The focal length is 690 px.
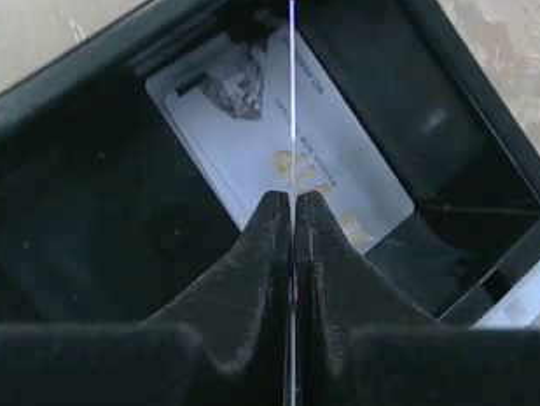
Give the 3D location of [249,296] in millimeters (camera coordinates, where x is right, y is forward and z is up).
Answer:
(-3, 90, -12)

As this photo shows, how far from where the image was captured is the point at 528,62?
283 mm

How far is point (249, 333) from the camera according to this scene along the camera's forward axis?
7.7cm

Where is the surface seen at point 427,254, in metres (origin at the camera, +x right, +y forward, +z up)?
(0.051, 0.224, -0.016)

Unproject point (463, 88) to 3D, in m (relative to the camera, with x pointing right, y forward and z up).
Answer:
(0.054, 0.186, 0.032)

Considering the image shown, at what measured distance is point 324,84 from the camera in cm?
25.0

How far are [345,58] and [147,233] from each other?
0.295ft

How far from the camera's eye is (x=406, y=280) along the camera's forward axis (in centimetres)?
21.8

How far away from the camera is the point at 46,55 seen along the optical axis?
0.23 m

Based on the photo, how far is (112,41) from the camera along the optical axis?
15.8cm

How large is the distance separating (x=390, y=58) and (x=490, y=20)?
3.75 inches

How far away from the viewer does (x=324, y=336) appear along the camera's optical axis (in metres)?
0.07

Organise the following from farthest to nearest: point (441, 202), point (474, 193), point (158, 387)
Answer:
point (441, 202)
point (474, 193)
point (158, 387)

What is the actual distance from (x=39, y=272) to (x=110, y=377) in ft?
0.68

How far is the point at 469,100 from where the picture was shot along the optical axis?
7.39 inches

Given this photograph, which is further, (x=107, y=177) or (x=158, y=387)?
(x=107, y=177)

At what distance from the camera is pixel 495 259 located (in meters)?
0.19

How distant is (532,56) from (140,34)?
0.19 meters

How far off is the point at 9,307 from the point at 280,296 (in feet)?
0.53

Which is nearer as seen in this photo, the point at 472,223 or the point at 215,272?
the point at 215,272

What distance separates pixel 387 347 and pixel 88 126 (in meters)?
0.21

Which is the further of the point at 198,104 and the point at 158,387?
the point at 198,104

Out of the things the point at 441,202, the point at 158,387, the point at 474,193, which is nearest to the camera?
the point at 158,387
